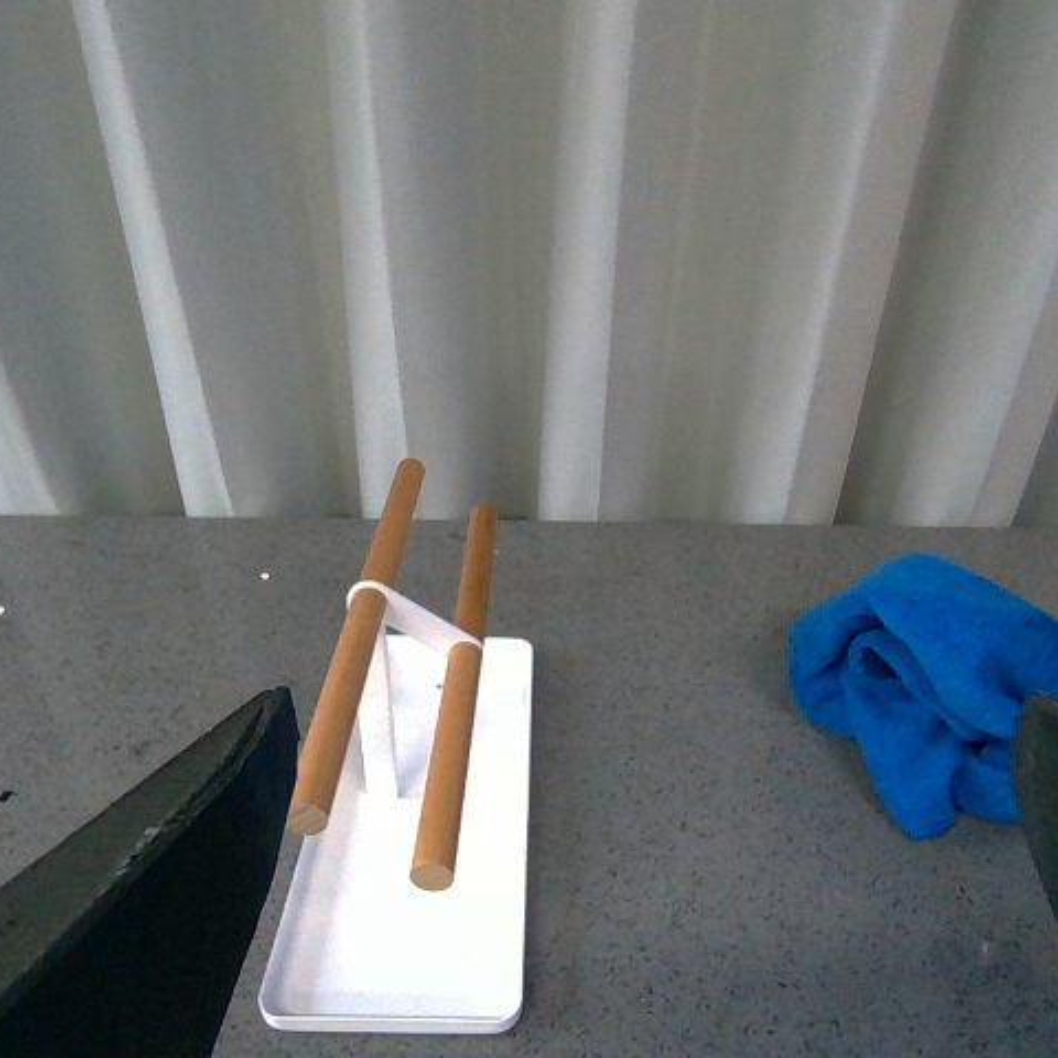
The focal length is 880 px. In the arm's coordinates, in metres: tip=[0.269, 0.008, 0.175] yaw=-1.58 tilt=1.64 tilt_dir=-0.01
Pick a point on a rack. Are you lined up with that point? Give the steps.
Rack: at (402, 959)
Going straight down, the gripper lands: below the picture
Gap right in the picture ≈ -0.072 m
Gap up in the picture ≈ 0.178 m
Picture right, in the arm's axes = (cos(yaw), sin(yaw)) = (cos(-1.58), sin(-1.58)) = (-0.009, -1.000)
Picture up, in the arm's axes = (-sin(yaw), cos(yaw)) = (1.000, -0.009)
Move = gap right * picture right + gap up * picture up = -0.072 * (-0.009, -1.000) + 0.178 * (1.000, -0.009) = (0.179, 0.070) m
Goal = tip + move = (0.269, 0.008) + (0.179, 0.070) = (0.448, 0.078) m
Length of the move = sqrt(0.179^2 + 0.070^2) = 0.192 m
Lined up (within 0.02 m)? 0.192 >= 0.02, so no
